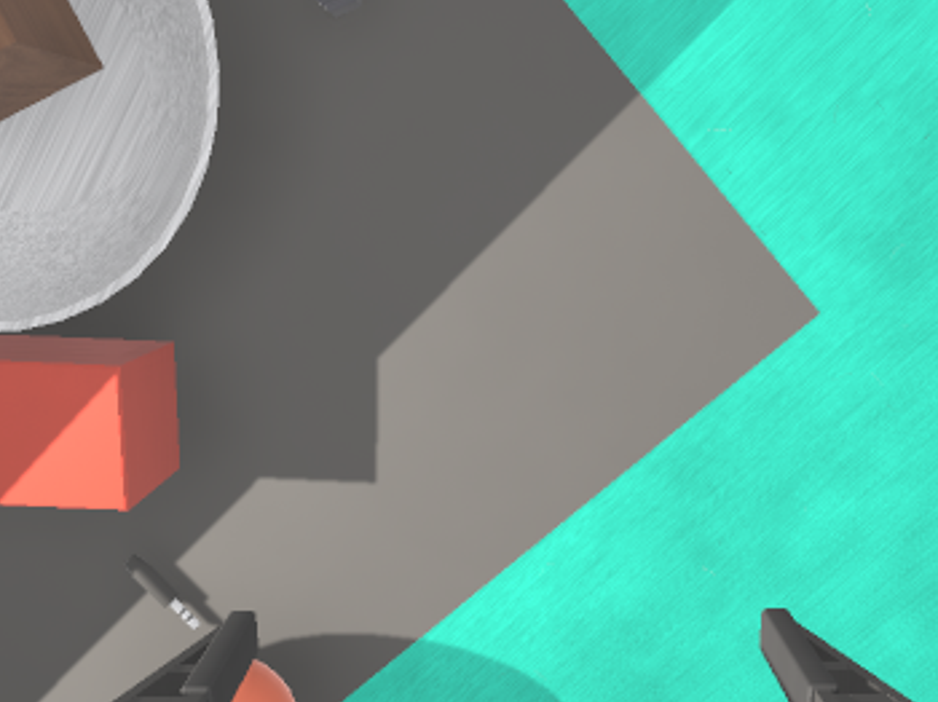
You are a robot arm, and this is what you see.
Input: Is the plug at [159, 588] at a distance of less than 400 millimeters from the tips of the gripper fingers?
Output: Yes
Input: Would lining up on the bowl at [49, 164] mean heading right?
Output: No
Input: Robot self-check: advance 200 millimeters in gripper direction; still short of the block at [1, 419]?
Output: No
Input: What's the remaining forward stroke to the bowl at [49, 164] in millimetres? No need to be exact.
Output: Looks like 134 millimeters.
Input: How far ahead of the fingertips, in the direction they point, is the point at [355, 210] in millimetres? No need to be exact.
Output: 137 millimeters along the approach axis.
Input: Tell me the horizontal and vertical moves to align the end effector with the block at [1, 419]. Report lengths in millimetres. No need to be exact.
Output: Just 159 millimeters left and 14 millimeters up.
